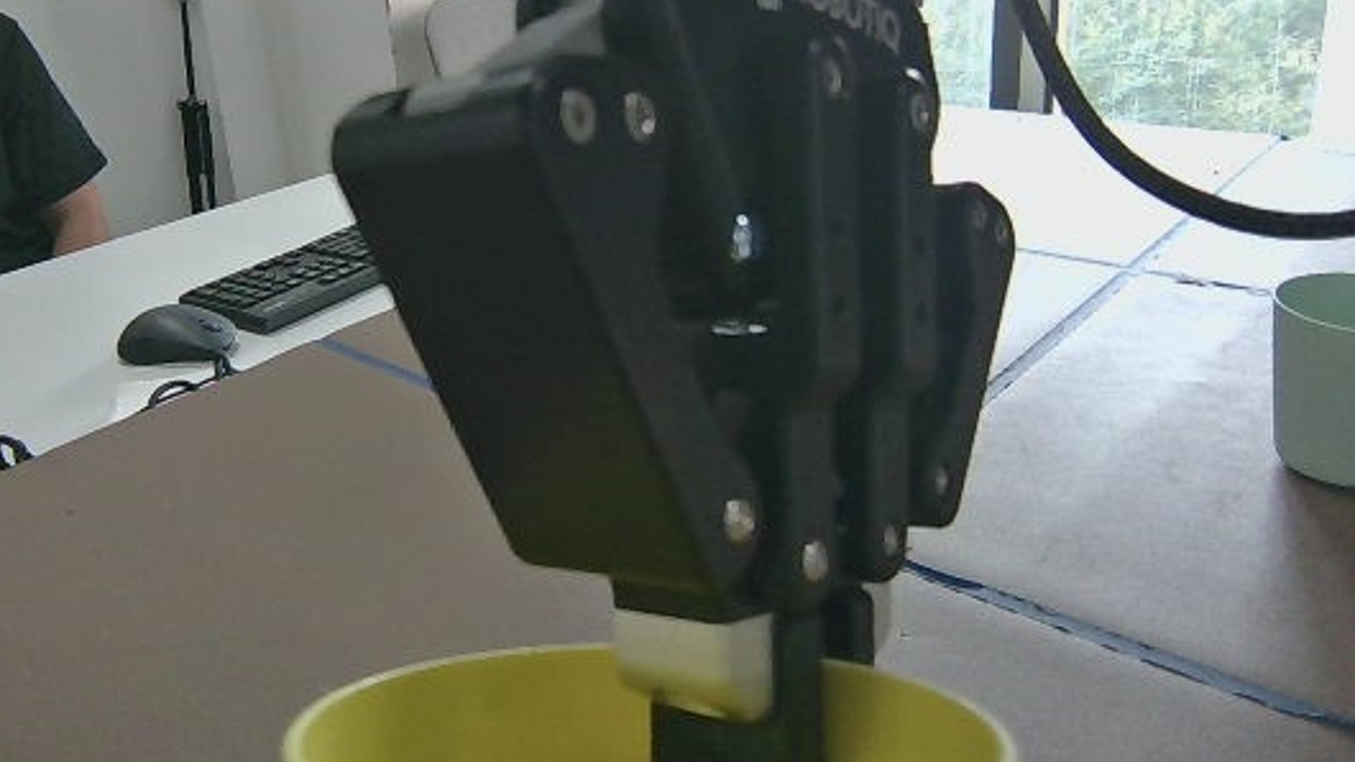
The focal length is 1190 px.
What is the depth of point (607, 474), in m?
0.145
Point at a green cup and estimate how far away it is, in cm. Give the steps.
Pixel: (1317, 308)
Endpoints: (1319, 274), (1319, 479)
Span in pixels = 479 - 274 = 205 px
True span ≈ 10.0 cm
Depth = focal length × true span / span in pixels = 1190 × 10.0 / 205 = 58.0 cm
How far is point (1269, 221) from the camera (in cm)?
24.7
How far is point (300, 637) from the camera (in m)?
0.515
